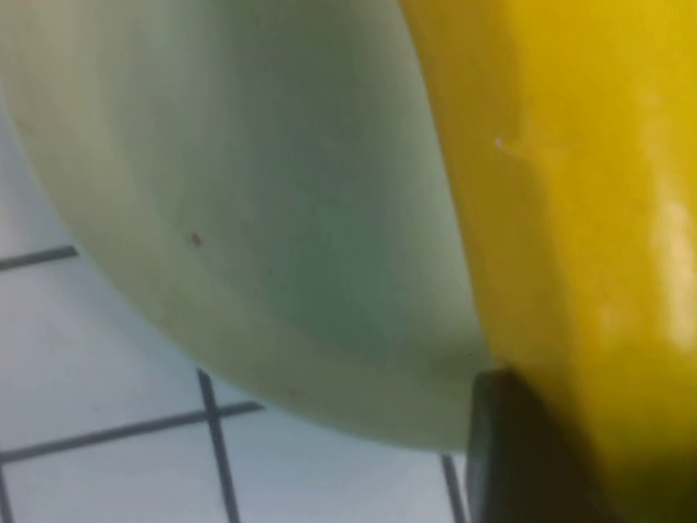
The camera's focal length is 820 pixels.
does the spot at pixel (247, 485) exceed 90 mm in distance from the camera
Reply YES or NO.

YES.

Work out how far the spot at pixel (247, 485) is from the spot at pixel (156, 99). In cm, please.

I get 8.6 cm.

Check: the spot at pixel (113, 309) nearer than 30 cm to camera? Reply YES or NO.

YES.

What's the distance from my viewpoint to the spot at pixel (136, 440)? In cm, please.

I'd estimate 17.6 cm.

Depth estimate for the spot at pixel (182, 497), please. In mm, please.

It's roughly 176 mm from the lens.

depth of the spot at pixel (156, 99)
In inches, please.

It's about 7.0 in away.

